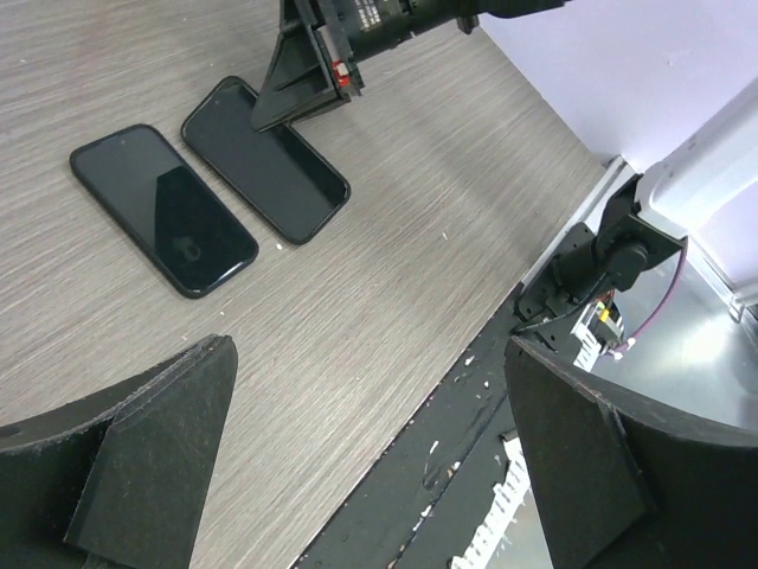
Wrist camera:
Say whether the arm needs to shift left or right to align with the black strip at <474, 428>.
Looks like right.
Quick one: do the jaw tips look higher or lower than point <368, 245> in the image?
The jaw tips are lower in the image.
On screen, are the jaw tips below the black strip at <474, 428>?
No.
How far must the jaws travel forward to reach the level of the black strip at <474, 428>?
Still 94 mm.
